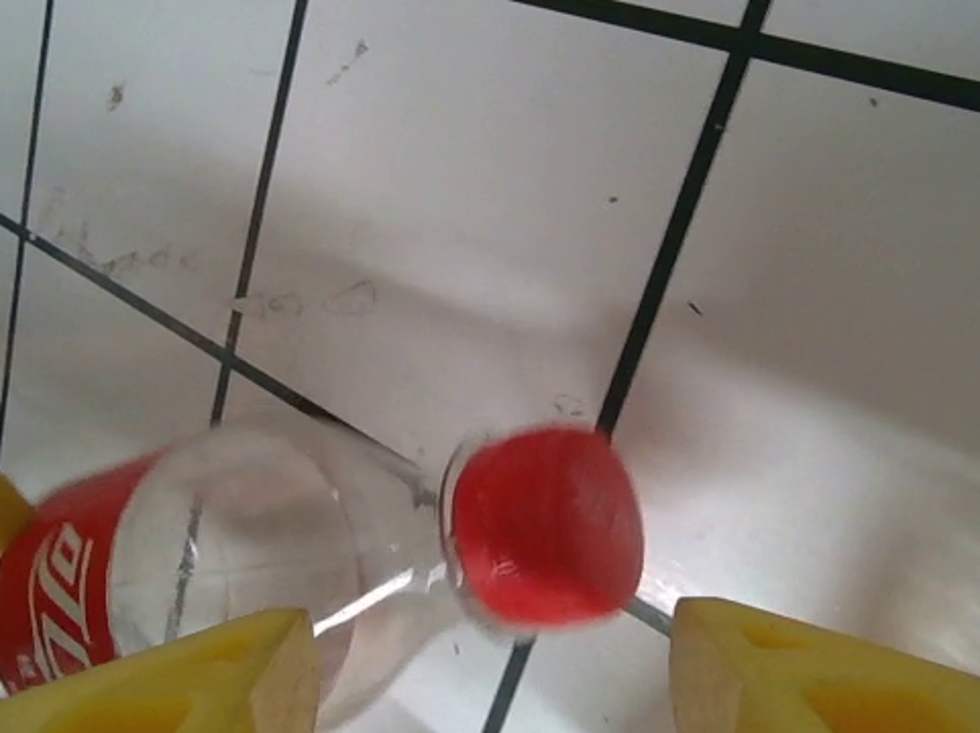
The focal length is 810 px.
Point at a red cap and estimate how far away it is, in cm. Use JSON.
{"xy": [547, 538], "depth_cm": 11.0}
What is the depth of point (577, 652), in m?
0.159
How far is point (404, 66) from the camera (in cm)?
16.6
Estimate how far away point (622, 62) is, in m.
0.141
